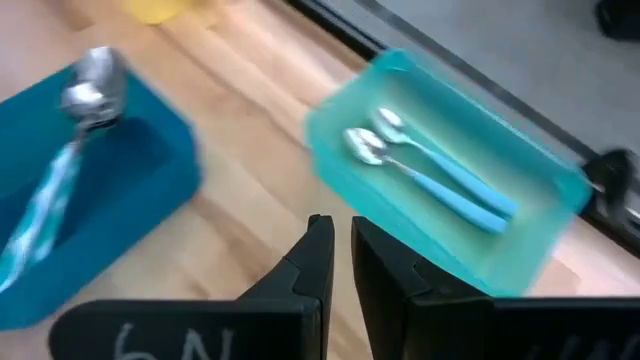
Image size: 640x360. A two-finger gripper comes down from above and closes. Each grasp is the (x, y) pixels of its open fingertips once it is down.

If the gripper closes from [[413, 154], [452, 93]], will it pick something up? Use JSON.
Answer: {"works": true}

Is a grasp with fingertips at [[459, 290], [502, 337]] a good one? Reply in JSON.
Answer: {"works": false, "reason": "slips"}

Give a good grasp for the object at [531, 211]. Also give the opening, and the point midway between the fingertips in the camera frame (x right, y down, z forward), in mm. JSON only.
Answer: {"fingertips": [[492, 251], [536, 290]], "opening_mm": 38, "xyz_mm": [140, 66, 231]}

